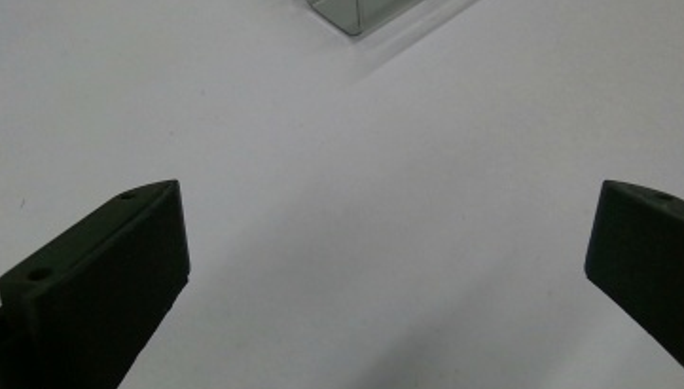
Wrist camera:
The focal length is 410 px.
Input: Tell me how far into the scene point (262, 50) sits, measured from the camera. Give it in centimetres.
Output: 24.8 cm.
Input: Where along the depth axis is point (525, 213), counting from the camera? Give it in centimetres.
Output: 18.1 cm.
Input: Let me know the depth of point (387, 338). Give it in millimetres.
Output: 162 mm.
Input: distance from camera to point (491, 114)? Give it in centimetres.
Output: 20.9 cm.
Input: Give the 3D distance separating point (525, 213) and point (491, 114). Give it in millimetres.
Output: 57 mm.
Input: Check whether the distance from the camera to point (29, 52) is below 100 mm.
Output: Nope.
